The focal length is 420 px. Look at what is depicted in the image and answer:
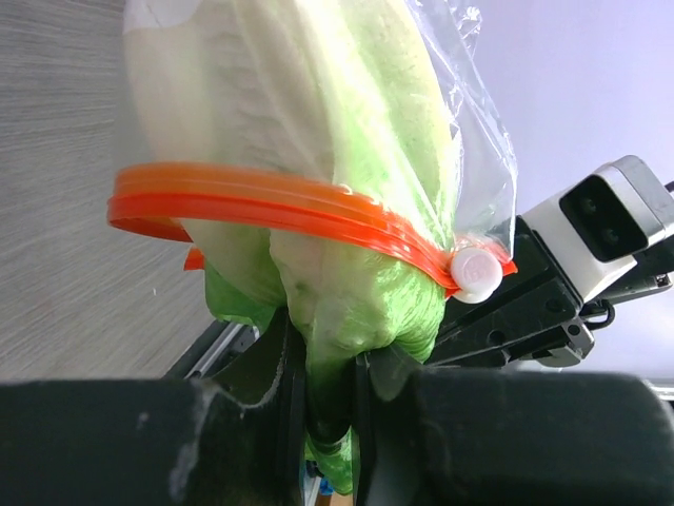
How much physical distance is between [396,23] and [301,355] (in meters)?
0.073

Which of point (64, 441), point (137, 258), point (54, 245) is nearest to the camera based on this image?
point (64, 441)

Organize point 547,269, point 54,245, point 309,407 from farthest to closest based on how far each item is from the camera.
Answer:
point 54,245 > point 547,269 > point 309,407

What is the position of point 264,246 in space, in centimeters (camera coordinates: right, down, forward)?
(-1.7, -0.2, 9.5)

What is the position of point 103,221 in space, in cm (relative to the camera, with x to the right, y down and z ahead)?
(-23.2, -3.3, 40.6)

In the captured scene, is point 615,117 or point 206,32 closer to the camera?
point 206,32

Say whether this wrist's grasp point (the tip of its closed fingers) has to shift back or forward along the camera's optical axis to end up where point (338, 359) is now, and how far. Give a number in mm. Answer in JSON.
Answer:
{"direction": "back", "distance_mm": 59}

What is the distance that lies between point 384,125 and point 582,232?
0.187m

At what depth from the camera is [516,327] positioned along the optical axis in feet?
0.699

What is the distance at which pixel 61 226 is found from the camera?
357 mm

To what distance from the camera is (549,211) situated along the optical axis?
230 millimetres

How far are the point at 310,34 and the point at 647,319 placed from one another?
3.024 feet

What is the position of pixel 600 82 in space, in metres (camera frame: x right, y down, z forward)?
(0.418, -0.274, 0.650)

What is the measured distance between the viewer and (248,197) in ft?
0.263

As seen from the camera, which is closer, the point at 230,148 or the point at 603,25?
the point at 230,148

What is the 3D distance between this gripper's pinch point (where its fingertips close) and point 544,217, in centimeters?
14.9

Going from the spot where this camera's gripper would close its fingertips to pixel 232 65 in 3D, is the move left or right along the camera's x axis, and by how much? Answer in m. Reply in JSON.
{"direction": "left", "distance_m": 0.017}

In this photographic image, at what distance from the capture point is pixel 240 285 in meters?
0.101

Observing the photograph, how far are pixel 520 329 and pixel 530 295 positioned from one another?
0.018 m

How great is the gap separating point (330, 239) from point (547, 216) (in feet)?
0.622

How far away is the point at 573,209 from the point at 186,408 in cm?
24.1

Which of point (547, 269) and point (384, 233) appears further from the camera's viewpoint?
point (547, 269)

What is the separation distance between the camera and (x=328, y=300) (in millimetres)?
85

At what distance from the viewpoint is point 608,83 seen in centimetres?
64.8

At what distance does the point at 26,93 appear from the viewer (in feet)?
1.091

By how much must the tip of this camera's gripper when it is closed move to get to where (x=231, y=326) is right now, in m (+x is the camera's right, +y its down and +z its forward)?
(-0.163, 0.092, 0.495)

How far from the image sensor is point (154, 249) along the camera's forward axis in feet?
1.571
